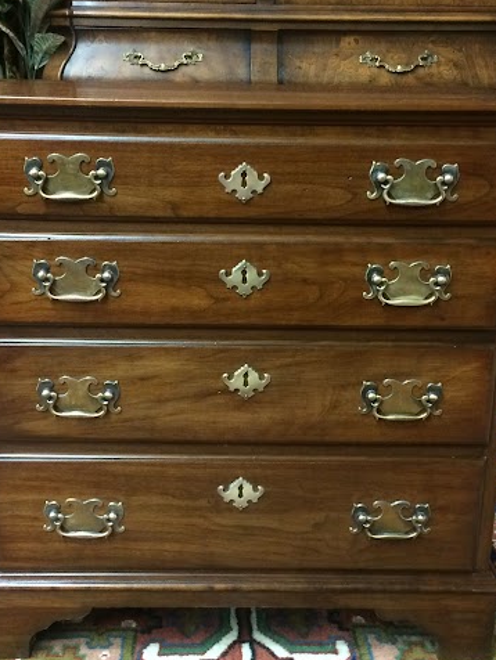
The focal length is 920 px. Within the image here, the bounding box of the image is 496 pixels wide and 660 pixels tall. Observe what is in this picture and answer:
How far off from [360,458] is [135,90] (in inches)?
25.6

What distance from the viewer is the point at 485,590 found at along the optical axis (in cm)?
142

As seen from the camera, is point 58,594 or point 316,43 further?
point 316,43

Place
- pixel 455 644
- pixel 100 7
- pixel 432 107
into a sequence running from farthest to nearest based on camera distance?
pixel 100 7
pixel 455 644
pixel 432 107

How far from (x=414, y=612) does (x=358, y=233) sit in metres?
0.61

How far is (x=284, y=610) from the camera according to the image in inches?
62.0

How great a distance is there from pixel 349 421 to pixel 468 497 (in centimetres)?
22

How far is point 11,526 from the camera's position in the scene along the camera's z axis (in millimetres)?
1390

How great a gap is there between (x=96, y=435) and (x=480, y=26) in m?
2.45

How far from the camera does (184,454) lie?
1.38 meters

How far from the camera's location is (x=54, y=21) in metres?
3.12

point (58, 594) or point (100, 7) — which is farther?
point (100, 7)

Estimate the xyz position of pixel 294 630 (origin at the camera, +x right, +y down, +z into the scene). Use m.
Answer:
(0.08, 0.50, 1.52)

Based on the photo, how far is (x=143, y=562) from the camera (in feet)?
4.65

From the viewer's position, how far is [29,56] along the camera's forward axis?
3130 millimetres

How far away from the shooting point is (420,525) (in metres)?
1.40

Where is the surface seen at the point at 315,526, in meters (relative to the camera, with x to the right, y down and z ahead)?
(0.10, 0.30, 1.40)

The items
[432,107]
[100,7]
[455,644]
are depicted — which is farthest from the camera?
[100,7]

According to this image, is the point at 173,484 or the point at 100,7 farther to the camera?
the point at 100,7

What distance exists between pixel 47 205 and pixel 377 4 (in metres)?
2.25

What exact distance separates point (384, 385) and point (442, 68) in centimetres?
217

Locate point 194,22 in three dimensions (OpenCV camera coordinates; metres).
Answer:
(-0.18, -1.03, 3.15)

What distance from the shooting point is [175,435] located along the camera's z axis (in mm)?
1366
